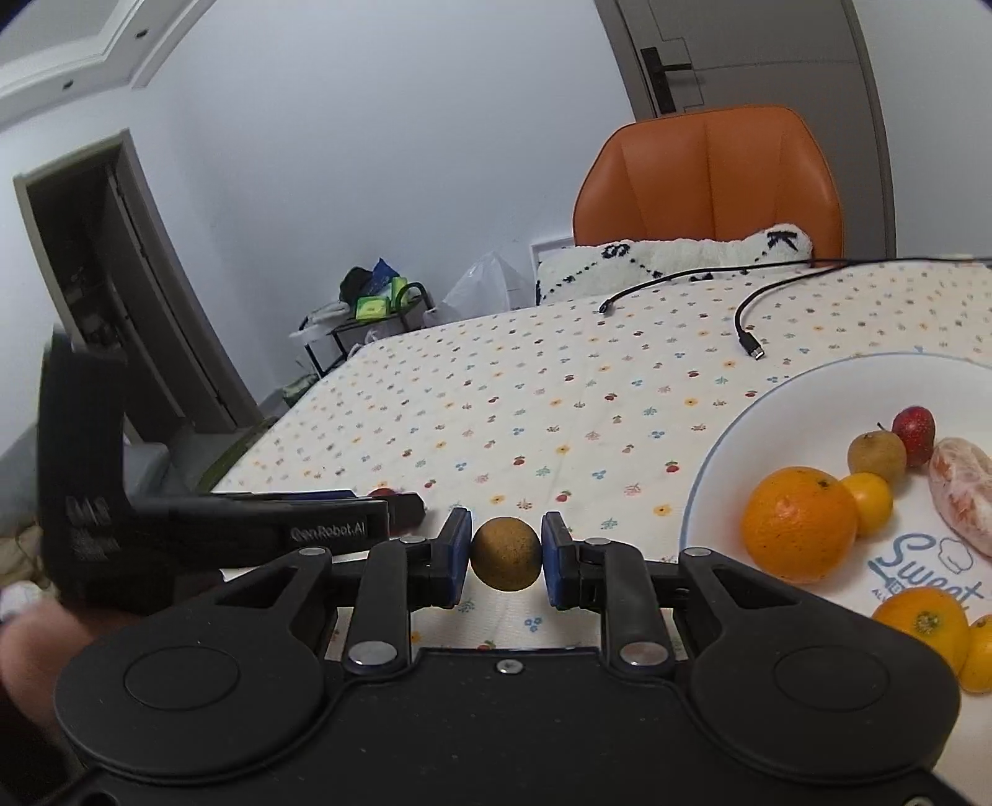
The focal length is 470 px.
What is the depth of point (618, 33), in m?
1.073
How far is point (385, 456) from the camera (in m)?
0.316
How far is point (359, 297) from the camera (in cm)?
179.4
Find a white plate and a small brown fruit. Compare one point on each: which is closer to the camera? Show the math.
White plate: at (807, 421), depth ≈ 16.9 cm
Small brown fruit: at (504, 555), depth ≈ 12.1 cm
Compare the depths: 12.1 < 16.9
Closer: small brown fruit
